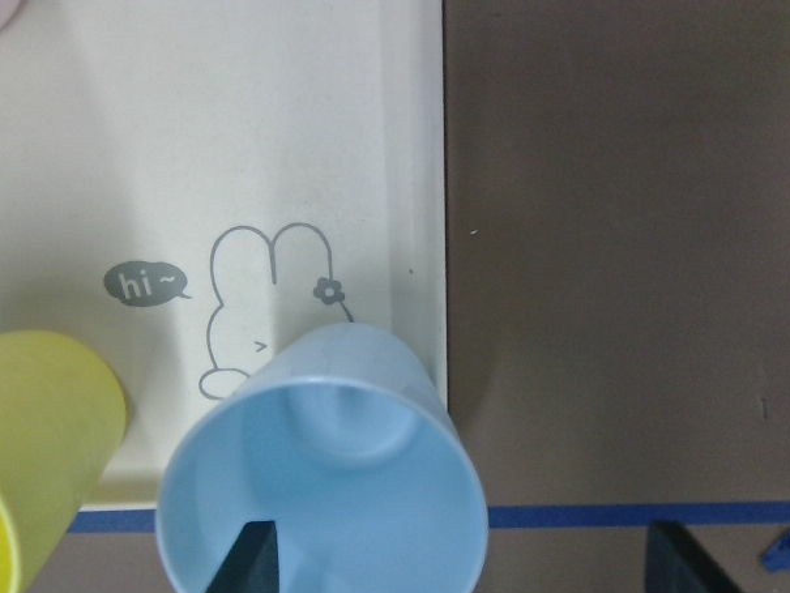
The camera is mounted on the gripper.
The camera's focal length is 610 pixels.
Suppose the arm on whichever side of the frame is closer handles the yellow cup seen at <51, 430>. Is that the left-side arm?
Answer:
Yes
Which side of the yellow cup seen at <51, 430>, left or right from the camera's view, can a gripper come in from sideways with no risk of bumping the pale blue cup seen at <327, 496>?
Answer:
Left
